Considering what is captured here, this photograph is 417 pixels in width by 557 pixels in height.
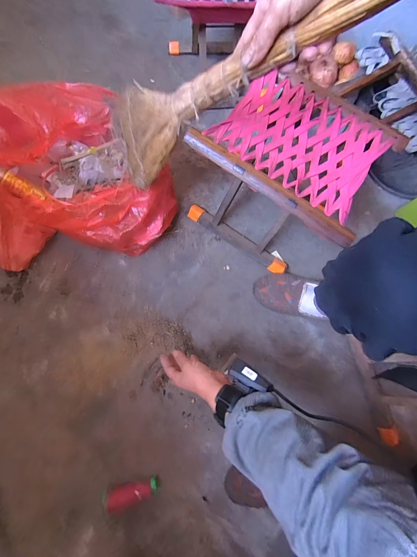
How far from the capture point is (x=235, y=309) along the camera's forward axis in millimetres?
676

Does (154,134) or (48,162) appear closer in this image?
(154,134)

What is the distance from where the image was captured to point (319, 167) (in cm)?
41.7

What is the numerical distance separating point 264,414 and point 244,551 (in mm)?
470

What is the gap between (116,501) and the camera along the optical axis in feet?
1.95

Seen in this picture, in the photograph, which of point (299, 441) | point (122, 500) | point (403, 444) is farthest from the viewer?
point (403, 444)

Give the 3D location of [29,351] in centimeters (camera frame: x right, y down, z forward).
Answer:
(-44.7, 17.2, 63.1)

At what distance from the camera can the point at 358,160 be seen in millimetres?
420

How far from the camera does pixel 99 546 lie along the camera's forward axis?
0.59 metres

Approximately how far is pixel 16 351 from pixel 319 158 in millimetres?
797

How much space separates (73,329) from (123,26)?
1.04m

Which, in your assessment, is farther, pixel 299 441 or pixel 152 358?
pixel 152 358

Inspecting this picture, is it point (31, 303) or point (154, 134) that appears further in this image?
point (31, 303)

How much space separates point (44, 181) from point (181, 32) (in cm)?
75.3

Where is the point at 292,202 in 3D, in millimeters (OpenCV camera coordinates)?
(130, -123, 392)

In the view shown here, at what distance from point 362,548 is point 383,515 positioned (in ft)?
0.09

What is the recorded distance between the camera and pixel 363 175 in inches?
16.21

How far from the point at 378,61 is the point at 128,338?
101.6cm

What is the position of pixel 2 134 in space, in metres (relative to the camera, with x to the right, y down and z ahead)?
(-0.427, -0.303, 0.474)

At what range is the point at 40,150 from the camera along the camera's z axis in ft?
1.70

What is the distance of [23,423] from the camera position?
0.60m

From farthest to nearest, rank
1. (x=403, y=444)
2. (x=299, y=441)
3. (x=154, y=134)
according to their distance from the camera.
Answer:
(x=403, y=444)
(x=154, y=134)
(x=299, y=441)

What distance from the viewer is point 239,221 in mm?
697
